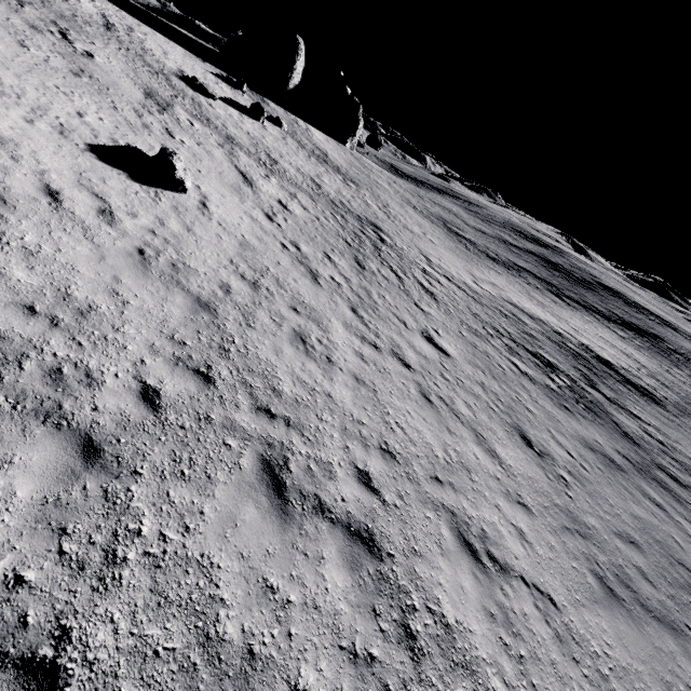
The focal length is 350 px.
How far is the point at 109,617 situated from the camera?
3.54 meters

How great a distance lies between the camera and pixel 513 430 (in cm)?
1155

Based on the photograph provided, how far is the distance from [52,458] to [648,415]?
2625cm

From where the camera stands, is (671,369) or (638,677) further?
(671,369)

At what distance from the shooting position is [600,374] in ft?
73.0

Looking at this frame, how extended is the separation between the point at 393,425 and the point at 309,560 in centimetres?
399

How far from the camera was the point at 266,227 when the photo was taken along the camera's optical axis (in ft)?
44.3

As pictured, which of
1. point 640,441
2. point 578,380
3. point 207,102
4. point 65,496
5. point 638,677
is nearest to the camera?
point 65,496

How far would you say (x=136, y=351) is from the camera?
6035 millimetres

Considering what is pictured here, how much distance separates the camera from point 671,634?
771cm

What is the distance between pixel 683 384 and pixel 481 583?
34409mm

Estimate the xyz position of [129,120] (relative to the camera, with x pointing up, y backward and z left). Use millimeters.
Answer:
(8638, -13258, 8307)

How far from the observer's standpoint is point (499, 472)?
9273mm

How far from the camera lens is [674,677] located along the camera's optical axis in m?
6.85

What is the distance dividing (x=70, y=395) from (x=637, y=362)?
122ft

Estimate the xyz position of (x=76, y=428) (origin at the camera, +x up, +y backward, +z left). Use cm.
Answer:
(-111, -463, 361)

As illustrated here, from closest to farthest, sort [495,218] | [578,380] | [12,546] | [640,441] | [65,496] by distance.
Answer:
[12,546] < [65,496] < [640,441] < [578,380] < [495,218]

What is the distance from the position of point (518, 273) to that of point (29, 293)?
42141 mm

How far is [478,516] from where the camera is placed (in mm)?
7578

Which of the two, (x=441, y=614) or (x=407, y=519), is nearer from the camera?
(x=441, y=614)

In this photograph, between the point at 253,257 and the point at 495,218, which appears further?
the point at 495,218

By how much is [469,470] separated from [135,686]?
7405 mm

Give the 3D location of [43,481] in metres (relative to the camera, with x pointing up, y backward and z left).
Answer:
(-1.59, -4.05, 3.54)
